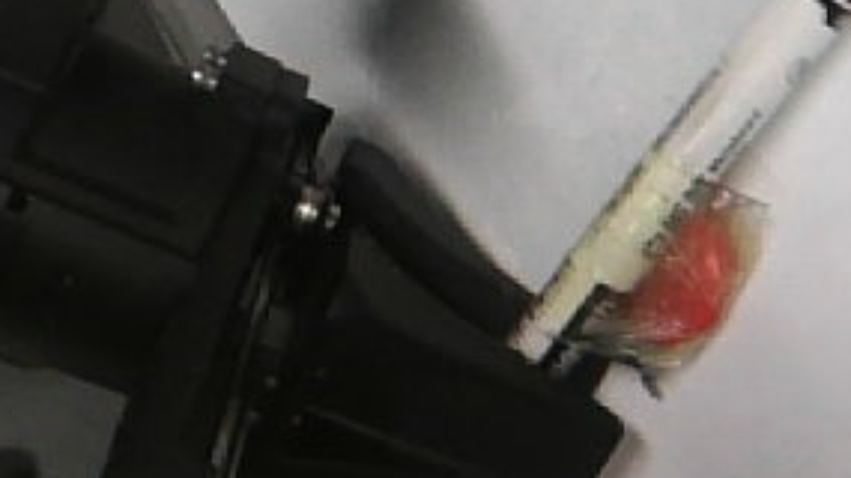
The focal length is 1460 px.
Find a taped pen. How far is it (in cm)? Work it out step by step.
Pixel: (795, 28)
Opposite edges: (661, 137), (718, 181)
Size in pixels = sqrt((718 - 661)^2 + (181 - 137)^2) = 72 px
Real size: about 1.5 cm
Distance = focal length * real size / size in pixels = 1460 * 1.5 / 72 = 30.4 cm
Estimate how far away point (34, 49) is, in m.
0.253
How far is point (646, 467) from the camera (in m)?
0.312
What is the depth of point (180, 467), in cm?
21.7
